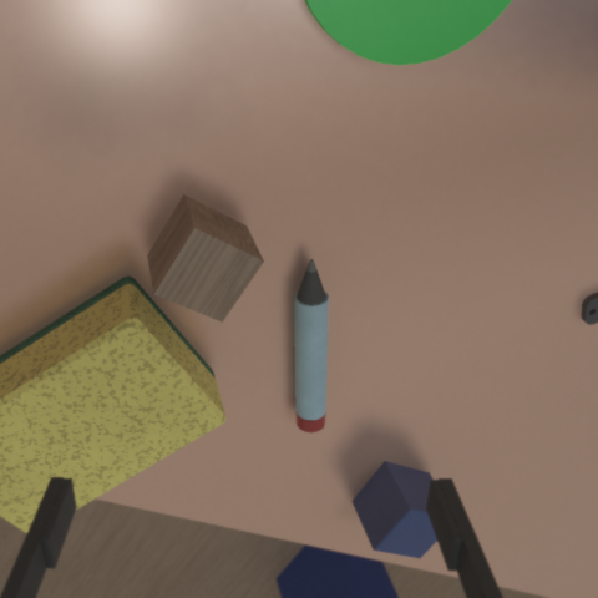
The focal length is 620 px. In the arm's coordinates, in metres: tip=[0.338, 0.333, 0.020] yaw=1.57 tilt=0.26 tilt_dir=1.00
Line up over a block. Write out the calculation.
Block: pixel (203, 259)
Going straight down, the gripper lands at: (190, 274)
Offset right in the image ≈ 0.005 m
Offset up in the image ≈ 0.006 m
Image right, in the arm's axes = (cos(yaw), sin(yaw)) = (cos(1.57), sin(1.57)) = (0.001, 1.000)
Image up, in the arm's axes = (-sin(yaw), cos(yaw)) = (-1.000, 0.001)
Move = offset right × image right + offset up × image up = 0.005 × (0.001, 1.000) + 0.006 × (-1.000, 0.001) = (-0.006, 0.005) m
Target = tip + move = (0.338, 0.333) + (-0.006, 0.005) = (0.332, 0.338) m
Length of the move = √((-0.006)² + 0.005²) = 0.008 m
Lined up to begin with (within 0.02 m)? 0.008 < 0.02, so yes
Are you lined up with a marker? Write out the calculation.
Marker: pixel (310, 351)
Going straight down, the gripper lands at: (190, 274)
Offset right in the image ≈ 0.057 m
Offset up in the image ≈ -0.061 m
Image right, in the arm's axes = (cos(yaw), sin(yaw)) = (cos(1.57), sin(1.57)) = (0.001, 1.000)
Image up, in the arm's axes = (-sin(yaw), cos(yaw)) = (-1.000, 0.001)
Move = offset right × image right + offset up × image up = 0.057 × (0.001, 1.000) + (-0.061) × (-1.000, 0.001) = (0.061, 0.057) m
Target = tip + move = (0.338, 0.333) + (0.061, 0.057) = (0.399, 0.390) m
Length of the move = √(0.061² + 0.057²) = 0.083 m
Lined up (within 0.02 m)? 0.083 ≥ 0.02, so no
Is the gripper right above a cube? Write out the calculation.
Cube: pixel (396, 511)
Going straight down, the gripper lands at: (190, 274)
Offset right in the image ≈ 0.110 m
Offset up in the image ≈ -0.174 m
Image right, in the arm's axes = (cos(yaw), sin(yaw)) = (cos(1.57), sin(1.57)) = (0.001, 1.000)
Image up, in the arm's axes = (-sin(yaw), cos(yaw)) = (-1.000, 0.001)
Move = offset right × image right + offset up × image up = 0.110 × (0.001, 1.000) + (-0.174) × (-1.000, 0.001) = (0.174, 0.110) m
Target = tip + move = (0.338, 0.333) + (0.174, 0.110) = (0.512, 0.443) m
Length of the move = √(0.174² + 0.110²) = 0.206 m
Lined up (within 0.02 m)? 0.206 ≥ 0.02, so no
